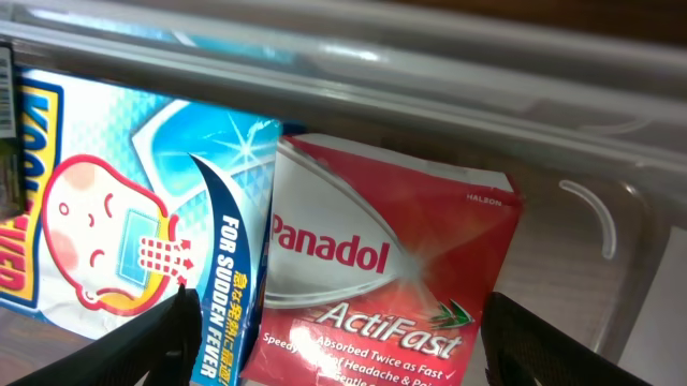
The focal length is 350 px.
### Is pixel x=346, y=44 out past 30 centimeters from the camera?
no

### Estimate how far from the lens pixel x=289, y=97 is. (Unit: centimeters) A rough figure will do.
approximately 14 centimeters

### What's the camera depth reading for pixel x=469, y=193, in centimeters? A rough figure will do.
approximately 9 centimeters

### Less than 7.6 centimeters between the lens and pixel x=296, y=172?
no

